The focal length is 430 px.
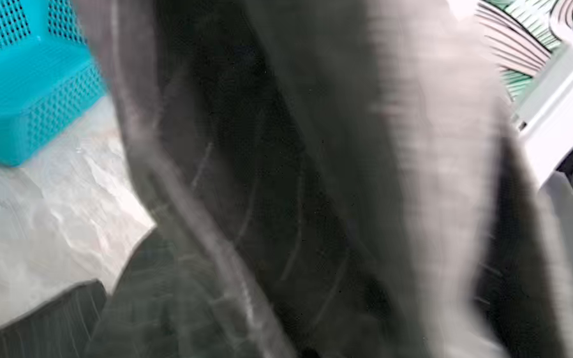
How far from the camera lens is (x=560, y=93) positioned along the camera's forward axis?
354mm

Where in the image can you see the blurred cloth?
[280,61]

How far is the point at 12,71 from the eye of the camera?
0.674 meters

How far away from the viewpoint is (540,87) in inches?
14.66

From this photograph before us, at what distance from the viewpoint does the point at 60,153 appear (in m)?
0.572

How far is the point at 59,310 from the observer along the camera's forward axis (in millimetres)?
424

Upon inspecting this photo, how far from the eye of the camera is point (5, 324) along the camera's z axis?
41.3cm

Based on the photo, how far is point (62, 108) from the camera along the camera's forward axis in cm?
55.9

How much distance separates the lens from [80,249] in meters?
0.481
